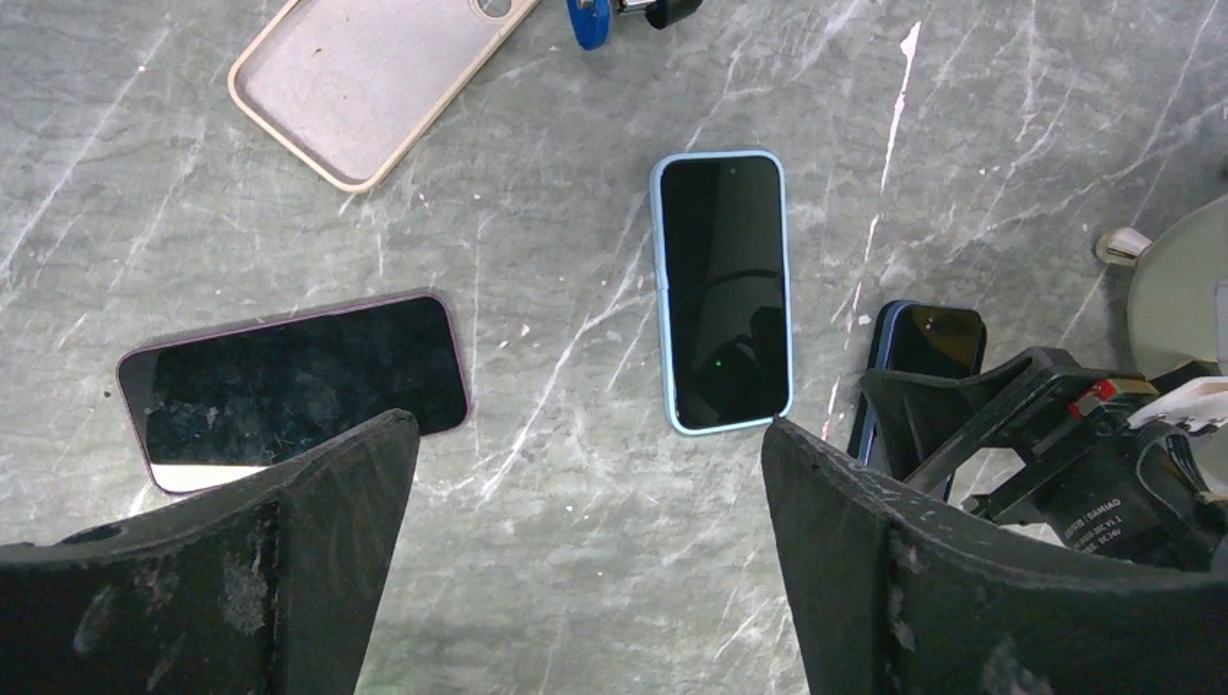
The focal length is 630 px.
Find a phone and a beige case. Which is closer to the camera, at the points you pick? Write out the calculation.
Phone: at (718, 188), depth ≈ 33.3 cm
Beige case: at (351, 71), depth ≈ 29.0 cm
Compare the depths: 29.0 < 33.3
Answer: beige case
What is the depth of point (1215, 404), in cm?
26.6
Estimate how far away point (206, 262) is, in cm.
28.7
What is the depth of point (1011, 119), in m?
0.388
